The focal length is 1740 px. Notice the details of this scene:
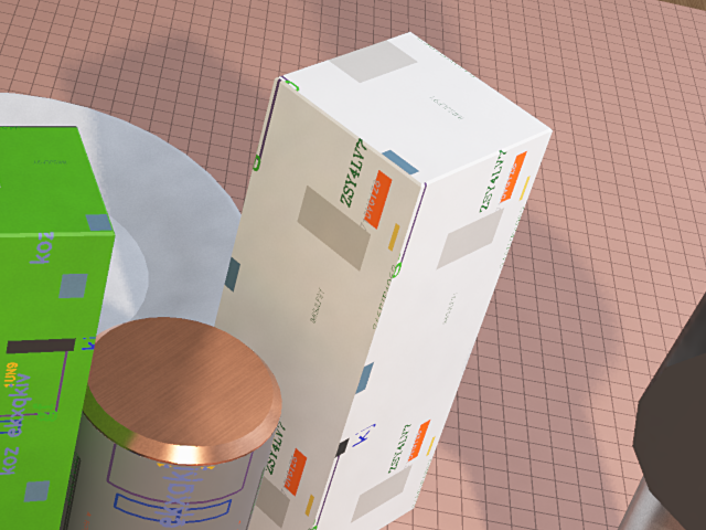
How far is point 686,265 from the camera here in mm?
933

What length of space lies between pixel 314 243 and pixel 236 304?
2.22 inches

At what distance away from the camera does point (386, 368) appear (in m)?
0.636

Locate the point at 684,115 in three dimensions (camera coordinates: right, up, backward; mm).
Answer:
(201, 91, -1060)

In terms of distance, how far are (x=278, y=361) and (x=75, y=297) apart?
15.6 centimetres

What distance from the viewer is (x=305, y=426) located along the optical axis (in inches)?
25.78

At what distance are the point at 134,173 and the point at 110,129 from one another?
0.095ft

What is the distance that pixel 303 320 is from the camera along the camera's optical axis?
25.04 inches

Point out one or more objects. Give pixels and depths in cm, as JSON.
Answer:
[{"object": "box", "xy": [371, 274], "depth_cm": 60.3}]

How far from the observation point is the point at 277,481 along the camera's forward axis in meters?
0.677

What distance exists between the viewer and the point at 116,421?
1.898ft

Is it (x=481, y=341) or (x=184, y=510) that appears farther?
(x=481, y=341)

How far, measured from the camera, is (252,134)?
93.4 cm

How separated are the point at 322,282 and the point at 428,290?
3.8 centimetres

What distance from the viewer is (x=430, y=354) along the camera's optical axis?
0.658 m

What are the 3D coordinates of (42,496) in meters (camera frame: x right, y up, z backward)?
(-0.101, -0.075, -0.560)
